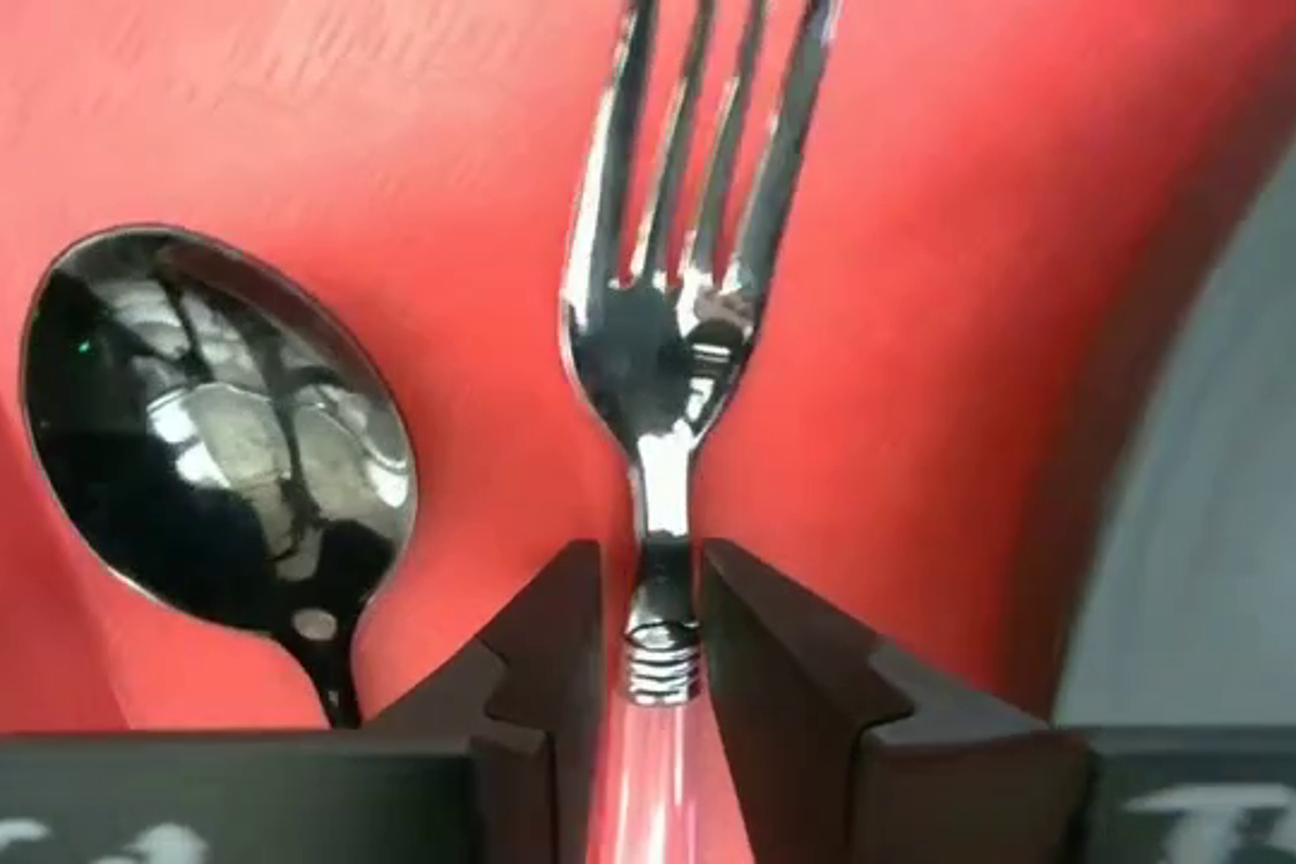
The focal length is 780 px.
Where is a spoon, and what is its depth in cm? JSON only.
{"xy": [224, 457], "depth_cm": 8.4}
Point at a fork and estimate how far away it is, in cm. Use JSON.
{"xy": [670, 361], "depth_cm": 9.7}
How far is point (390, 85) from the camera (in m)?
0.091
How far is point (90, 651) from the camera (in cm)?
9.9
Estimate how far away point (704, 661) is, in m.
0.107
